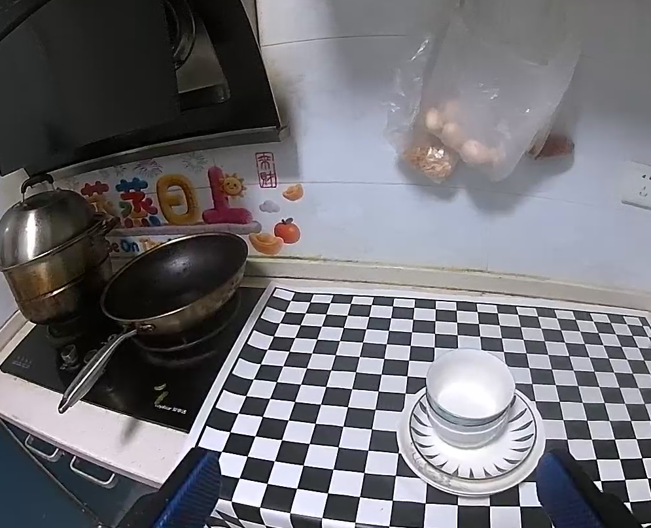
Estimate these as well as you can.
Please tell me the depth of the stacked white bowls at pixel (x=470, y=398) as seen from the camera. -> 443 mm
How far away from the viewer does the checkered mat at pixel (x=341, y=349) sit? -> 674 mm
